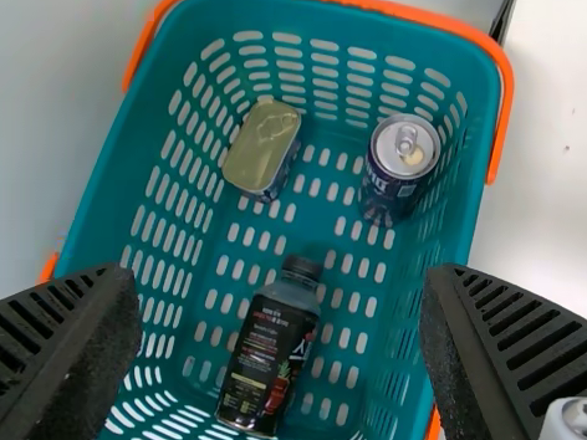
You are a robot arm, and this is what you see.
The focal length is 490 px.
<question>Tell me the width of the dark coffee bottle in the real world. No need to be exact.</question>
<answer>0.06 metres</answer>
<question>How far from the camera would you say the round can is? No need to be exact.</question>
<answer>0.37 metres</answer>
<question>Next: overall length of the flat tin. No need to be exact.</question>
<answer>0.10 metres</answer>
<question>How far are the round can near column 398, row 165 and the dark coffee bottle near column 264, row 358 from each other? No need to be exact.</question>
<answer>0.20 metres</answer>
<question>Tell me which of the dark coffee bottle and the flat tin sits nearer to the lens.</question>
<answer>the dark coffee bottle</answer>
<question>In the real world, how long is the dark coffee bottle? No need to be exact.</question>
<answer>0.16 metres</answer>
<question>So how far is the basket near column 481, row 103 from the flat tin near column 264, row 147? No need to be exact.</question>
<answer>0.23 metres</answer>
